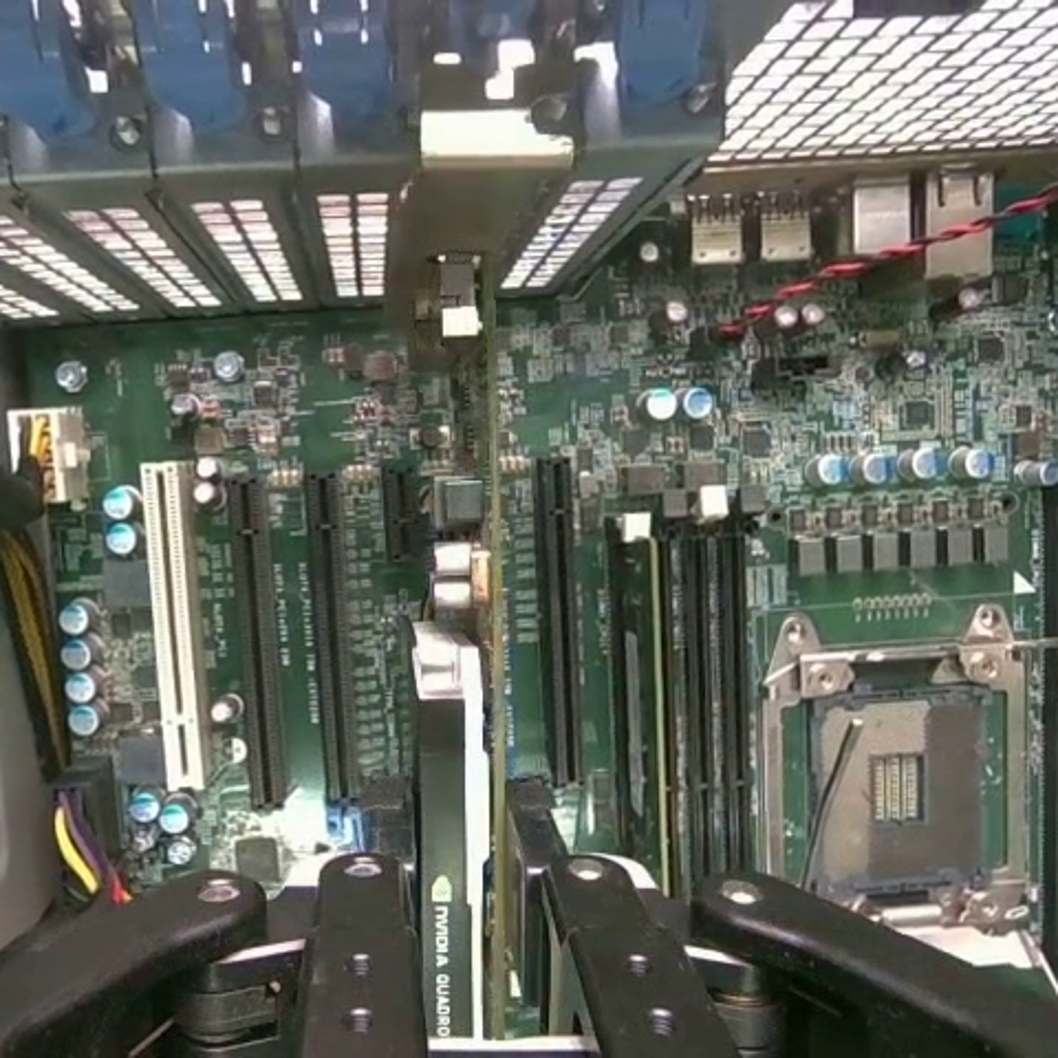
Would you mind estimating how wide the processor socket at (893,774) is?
7.9cm.
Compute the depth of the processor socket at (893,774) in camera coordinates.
24.5cm.
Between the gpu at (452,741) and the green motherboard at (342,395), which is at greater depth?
The green motherboard.
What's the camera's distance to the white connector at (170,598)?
22.4cm.
